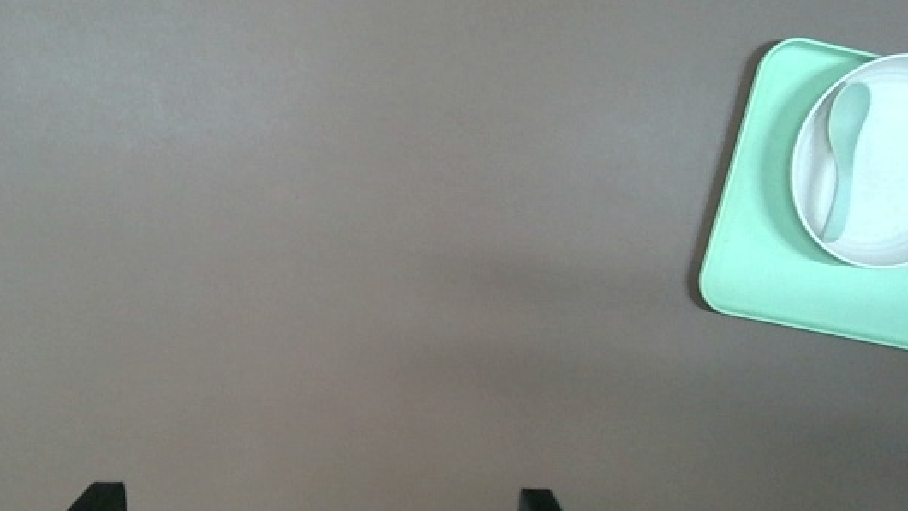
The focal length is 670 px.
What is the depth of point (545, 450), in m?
0.678
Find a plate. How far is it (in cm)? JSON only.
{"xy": [876, 234], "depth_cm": 64.0}
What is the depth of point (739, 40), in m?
0.620
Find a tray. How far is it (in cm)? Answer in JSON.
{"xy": [764, 271], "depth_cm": 65.4}
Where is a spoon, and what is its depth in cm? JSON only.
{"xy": [848, 112], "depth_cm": 61.8}
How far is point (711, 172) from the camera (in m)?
0.639
